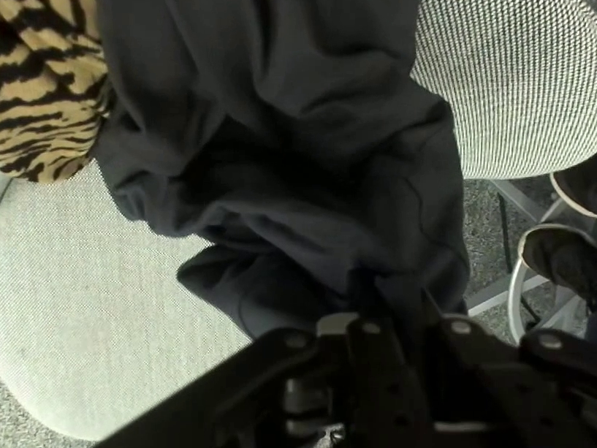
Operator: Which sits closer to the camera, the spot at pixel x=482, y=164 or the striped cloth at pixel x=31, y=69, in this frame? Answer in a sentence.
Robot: Comparing how far the spot at pixel x=482, y=164 and the striped cloth at pixel x=31, y=69 are from the camera, the nearer is the striped cloth at pixel x=31, y=69.
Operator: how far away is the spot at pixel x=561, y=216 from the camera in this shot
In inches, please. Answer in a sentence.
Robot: The estimated depth of the spot at pixel x=561, y=216 from the camera is 43.1 inches.
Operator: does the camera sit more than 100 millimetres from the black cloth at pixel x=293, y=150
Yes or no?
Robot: Yes
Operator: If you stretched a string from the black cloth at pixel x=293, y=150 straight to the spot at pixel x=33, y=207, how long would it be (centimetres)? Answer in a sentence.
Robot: The actual distance between the black cloth at pixel x=293, y=150 and the spot at pixel x=33, y=207 is close to 40.9 centimetres.
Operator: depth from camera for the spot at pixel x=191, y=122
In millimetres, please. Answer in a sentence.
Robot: The z-distance from the camera to the spot at pixel x=191, y=122 is 178 millimetres.
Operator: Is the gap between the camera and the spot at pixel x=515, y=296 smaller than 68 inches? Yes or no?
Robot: Yes
